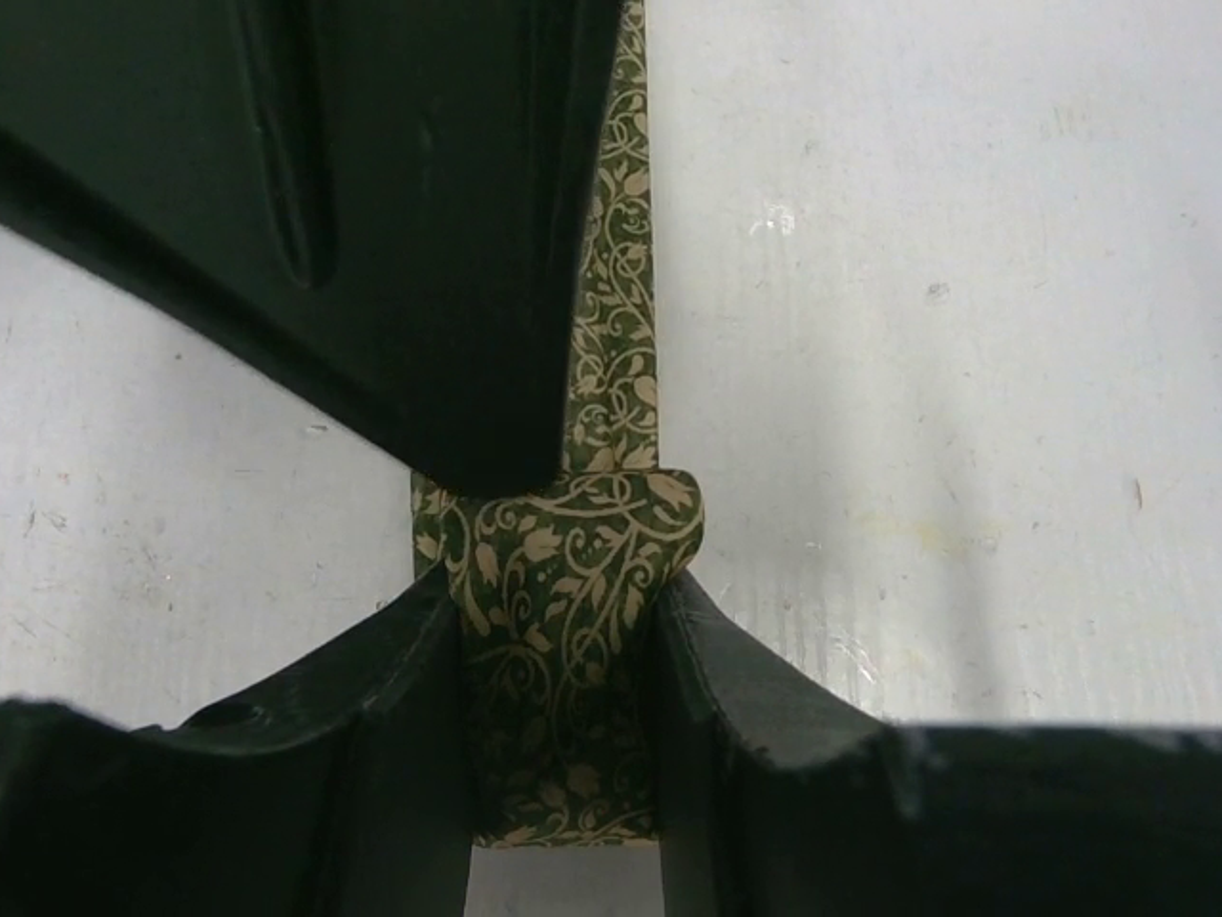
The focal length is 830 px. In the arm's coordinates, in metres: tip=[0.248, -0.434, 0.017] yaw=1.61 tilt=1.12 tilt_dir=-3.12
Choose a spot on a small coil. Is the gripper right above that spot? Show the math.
Small coil: at (571, 574)
Where the gripper would land: (568, 562)
Offset right in the picture ≈ 0.001 m
Offset up in the picture ≈ -0.005 m
Picture right, in the arm's axes = (cos(yaw), sin(yaw)) = (cos(1.61), sin(1.61)) = (-0.039, 0.999)
Picture up, in the arm's axes = (-sin(yaw), cos(yaw)) = (-0.999, -0.039)
Move = offset right · picture right + offset up · picture up = 0.001 · (-0.039, 0.999) + (-0.005) · (-0.999, -0.039) = (0.005, 0.001) m
Goal = tip + move = (0.248, -0.434) + (0.005, 0.001) = (0.253, -0.433) m
Length of the move = √(0.005² + 0.001²) = 0.005 m
Lined up (within 0.02 m)? 0.005 < 0.02, so yes
